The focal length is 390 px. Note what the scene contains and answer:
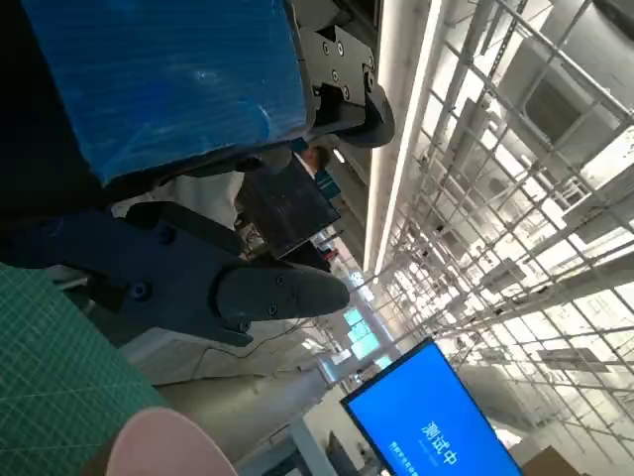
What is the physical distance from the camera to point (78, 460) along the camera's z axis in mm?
324

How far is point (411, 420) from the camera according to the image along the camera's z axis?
3.441ft

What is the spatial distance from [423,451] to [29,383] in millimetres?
1007

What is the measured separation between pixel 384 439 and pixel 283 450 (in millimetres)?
274

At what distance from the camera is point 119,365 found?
46.9 cm

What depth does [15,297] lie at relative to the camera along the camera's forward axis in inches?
13.84

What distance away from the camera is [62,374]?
362 millimetres

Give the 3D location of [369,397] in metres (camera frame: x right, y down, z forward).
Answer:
(0.147, 0.425, 1.051)

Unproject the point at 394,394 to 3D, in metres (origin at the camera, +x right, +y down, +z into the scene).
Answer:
(0.214, 0.417, 1.050)

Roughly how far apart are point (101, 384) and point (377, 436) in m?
0.84

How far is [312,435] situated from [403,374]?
11.37 inches

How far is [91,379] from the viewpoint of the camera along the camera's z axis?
39.9 centimetres

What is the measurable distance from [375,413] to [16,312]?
3.022 ft

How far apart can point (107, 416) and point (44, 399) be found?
3.31 inches

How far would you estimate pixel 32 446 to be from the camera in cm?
28.7

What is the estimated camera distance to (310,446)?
0.98m

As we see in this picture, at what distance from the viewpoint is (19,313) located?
0.34 meters

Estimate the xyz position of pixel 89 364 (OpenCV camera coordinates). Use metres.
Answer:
(-0.242, 0.133, 0.412)
